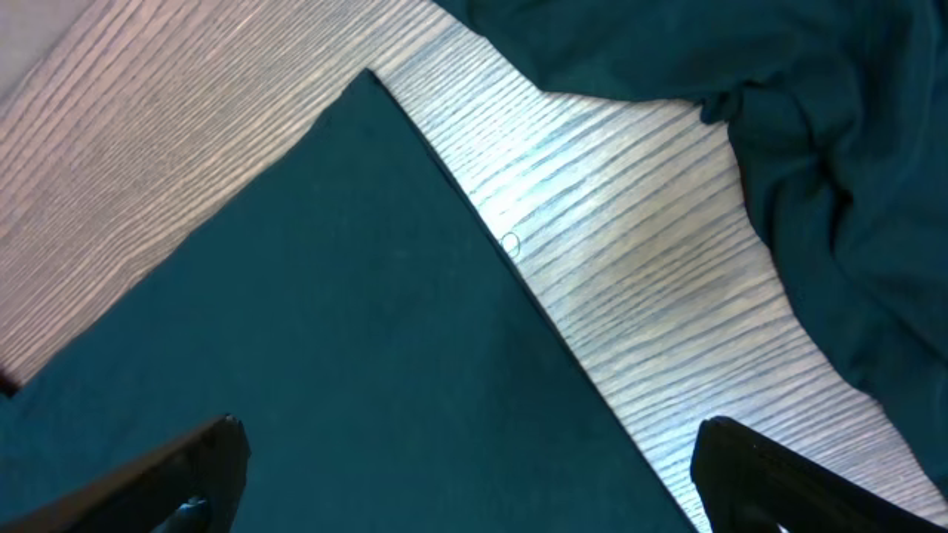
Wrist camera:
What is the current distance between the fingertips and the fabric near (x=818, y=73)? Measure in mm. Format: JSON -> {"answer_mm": 241}
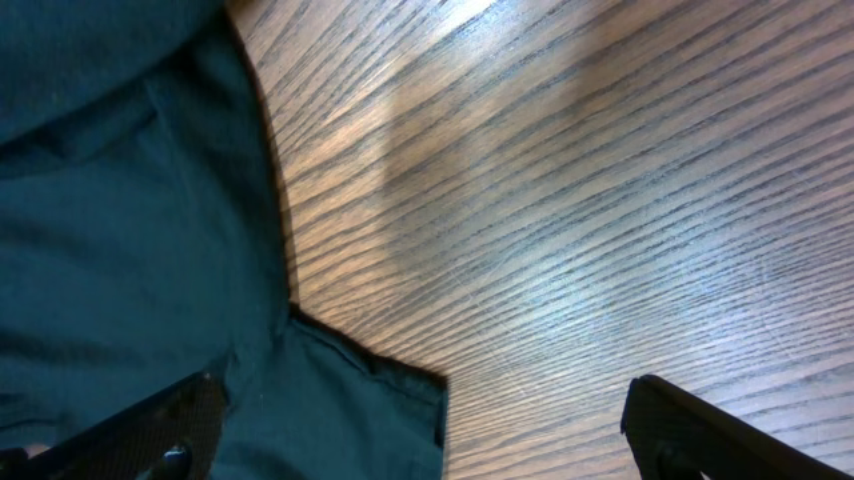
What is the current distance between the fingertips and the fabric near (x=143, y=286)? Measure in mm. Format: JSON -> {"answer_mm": 176}
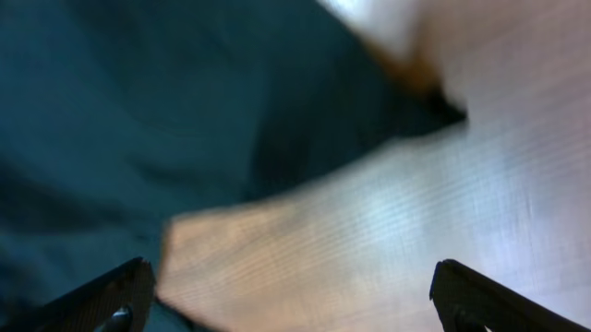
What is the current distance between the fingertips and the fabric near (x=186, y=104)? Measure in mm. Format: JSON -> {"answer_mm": 109}
